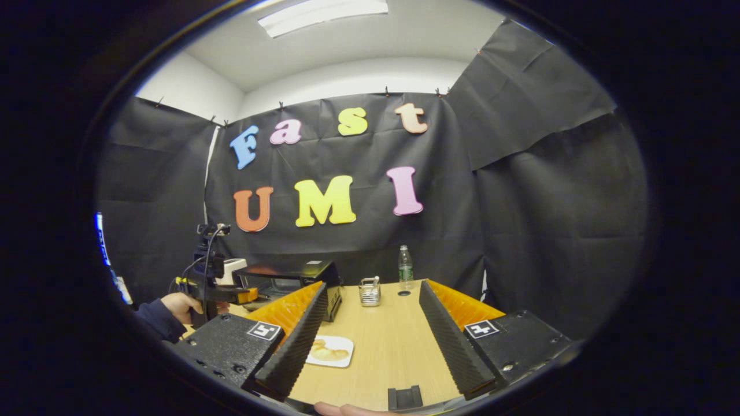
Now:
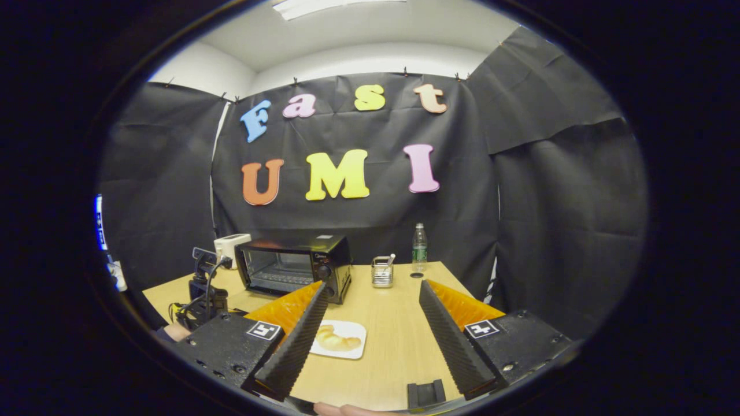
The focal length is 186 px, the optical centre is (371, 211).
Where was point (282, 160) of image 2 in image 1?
[271, 188]
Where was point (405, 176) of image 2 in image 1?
[389, 199]
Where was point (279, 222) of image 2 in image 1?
[272, 247]
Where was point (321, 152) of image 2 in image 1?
[308, 179]
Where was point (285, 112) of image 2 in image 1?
[272, 138]
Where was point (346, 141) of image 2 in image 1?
[331, 167]
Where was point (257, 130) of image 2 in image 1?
[246, 157]
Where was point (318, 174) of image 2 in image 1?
[306, 201]
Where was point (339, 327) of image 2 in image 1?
[329, 341]
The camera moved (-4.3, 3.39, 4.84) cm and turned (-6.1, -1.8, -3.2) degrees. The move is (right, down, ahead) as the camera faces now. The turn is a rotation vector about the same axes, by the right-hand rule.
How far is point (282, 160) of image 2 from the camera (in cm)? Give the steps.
Same point in image 1: (271, 188)
Lens distortion: too large to triangulate
Depth by eye ≈ 102.0 cm
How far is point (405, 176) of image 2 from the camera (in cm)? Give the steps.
Same point in image 1: (389, 199)
Lens distortion: small
With the camera's turn undone = (389, 199) rotated by (6.1, 1.8, 3.2) degrees = (396, 180)
Shift in x = 396 - 405 = -9 px, too small to triangulate
Depth by eye ≈ 97.5 cm
